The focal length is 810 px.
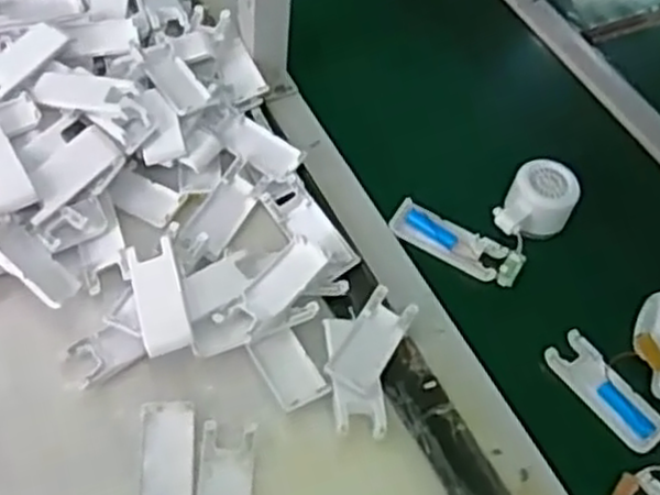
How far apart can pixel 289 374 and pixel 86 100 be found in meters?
0.30

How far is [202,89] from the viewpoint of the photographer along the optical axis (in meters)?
0.76

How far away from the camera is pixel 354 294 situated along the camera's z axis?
2.285 ft

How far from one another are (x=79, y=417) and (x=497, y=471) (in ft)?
1.04

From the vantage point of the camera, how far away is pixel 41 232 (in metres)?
0.67

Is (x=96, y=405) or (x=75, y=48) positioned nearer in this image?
(x=96, y=405)

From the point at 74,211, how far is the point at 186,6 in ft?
0.96

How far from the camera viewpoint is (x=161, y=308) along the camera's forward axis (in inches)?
25.35

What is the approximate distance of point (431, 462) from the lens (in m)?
0.63

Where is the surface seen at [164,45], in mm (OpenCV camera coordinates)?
(-163, -198, 784)

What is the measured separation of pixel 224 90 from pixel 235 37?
0.237ft

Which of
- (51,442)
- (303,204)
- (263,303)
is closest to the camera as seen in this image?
(51,442)

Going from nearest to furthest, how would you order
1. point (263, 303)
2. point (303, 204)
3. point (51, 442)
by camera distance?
point (51, 442) → point (263, 303) → point (303, 204)

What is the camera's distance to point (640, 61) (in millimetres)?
1011

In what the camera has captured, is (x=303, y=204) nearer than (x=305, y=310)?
No

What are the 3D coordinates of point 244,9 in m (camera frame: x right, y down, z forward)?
(-0.084, -0.232, 0.778)

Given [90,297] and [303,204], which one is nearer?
[90,297]

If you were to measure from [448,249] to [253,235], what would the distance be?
17.6 centimetres

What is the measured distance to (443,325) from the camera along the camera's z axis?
0.70 meters

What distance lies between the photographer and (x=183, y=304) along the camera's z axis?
0.65 meters

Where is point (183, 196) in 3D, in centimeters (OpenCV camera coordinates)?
(-13.3, -4.6, 72.9)

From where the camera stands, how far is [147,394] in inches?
24.52

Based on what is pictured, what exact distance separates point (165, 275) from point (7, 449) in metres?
0.17
